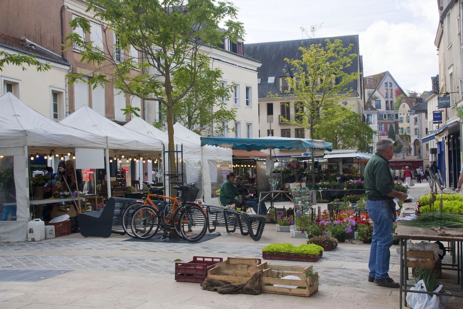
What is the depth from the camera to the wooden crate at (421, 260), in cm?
603.1
